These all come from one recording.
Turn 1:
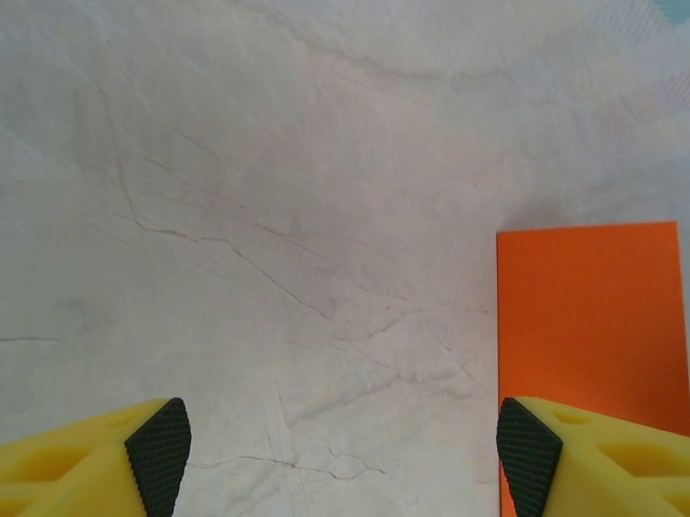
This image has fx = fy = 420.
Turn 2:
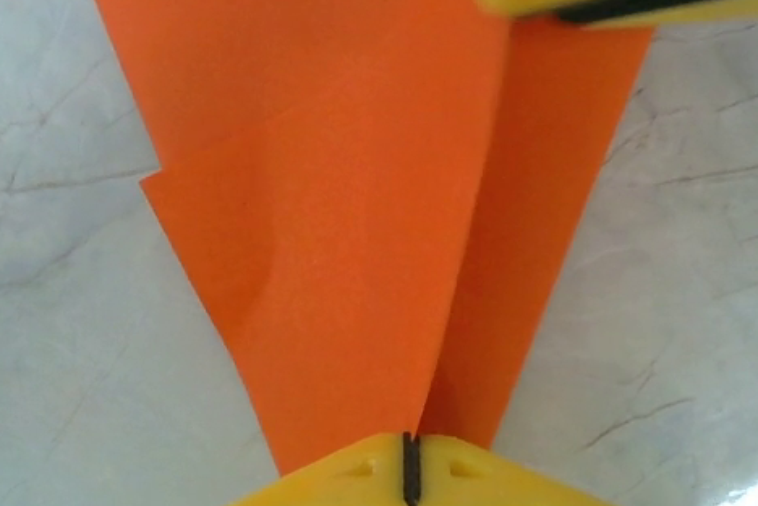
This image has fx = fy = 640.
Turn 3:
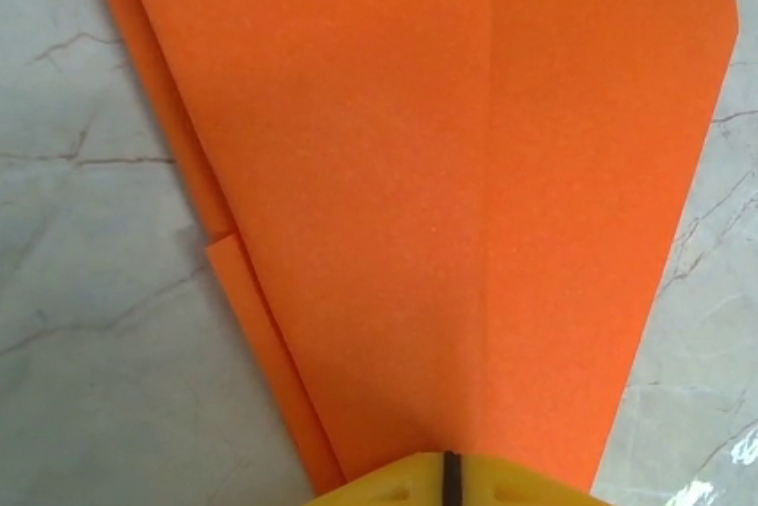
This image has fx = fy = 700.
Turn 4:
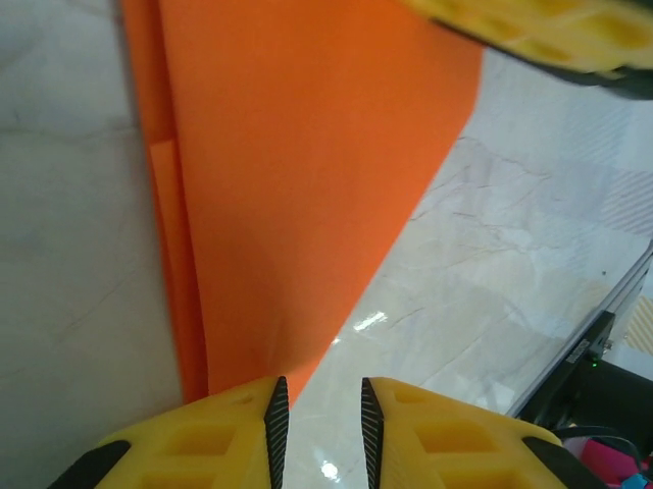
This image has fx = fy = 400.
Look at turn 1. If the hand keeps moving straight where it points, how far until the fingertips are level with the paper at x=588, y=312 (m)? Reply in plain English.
Along the tool axis, the paper at x=588, y=312 sits beyond the tool tip by 0.135 metres.
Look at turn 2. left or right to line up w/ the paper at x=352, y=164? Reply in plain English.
Relative to the gripper, the paper at x=352, y=164 is on the left.
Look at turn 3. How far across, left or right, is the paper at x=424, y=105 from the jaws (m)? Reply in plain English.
The left-right offset of the paper at x=424, y=105 with respect to the end effector is 0.004 metres to the left.
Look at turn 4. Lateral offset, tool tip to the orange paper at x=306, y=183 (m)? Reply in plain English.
To be in line with the orange paper at x=306, y=183, the fingertips should slide 0.004 metres to the left.
